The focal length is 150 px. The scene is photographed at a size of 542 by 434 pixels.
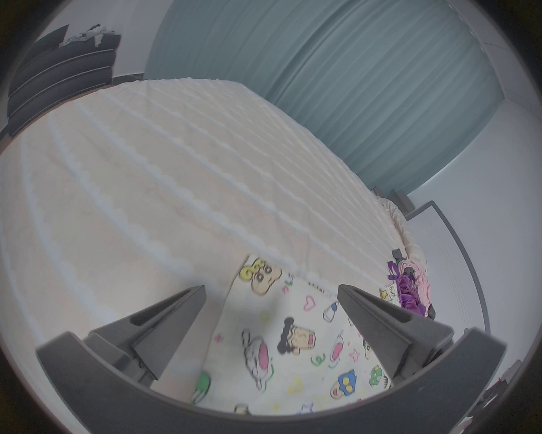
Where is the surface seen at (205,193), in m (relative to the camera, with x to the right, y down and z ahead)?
(-0.090, -0.032, 0.193)

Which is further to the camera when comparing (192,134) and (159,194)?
(192,134)

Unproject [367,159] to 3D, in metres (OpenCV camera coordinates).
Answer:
(0.931, -0.551, 1.188)

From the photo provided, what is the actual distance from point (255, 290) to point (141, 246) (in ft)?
0.430

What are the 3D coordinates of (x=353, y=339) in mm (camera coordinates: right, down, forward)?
(145, 214, 187)

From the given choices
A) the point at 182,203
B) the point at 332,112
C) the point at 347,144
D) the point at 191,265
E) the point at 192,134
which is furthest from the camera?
the point at 347,144

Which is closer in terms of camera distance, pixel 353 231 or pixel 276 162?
pixel 276 162

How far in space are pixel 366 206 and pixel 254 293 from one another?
29.57 inches

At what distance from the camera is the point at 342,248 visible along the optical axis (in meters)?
0.316

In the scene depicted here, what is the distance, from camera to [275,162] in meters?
0.360

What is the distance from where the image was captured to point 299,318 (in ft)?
0.542

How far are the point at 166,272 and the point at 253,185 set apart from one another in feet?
0.637

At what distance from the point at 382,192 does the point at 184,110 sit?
1.876 meters

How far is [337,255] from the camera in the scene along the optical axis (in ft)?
0.950

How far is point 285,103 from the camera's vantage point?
104.7 centimetres

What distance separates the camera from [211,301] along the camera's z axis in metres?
0.125

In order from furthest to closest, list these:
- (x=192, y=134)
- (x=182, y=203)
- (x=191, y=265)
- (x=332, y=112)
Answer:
(x=332, y=112)
(x=192, y=134)
(x=182, y=203)
(x=191, y=265)

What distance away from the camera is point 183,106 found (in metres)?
0.289

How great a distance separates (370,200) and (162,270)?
3.481 ft

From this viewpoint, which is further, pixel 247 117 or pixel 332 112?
pixel 332 112

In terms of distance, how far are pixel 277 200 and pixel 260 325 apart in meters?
0.204

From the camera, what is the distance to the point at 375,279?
1.110 ft

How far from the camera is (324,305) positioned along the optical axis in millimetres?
197
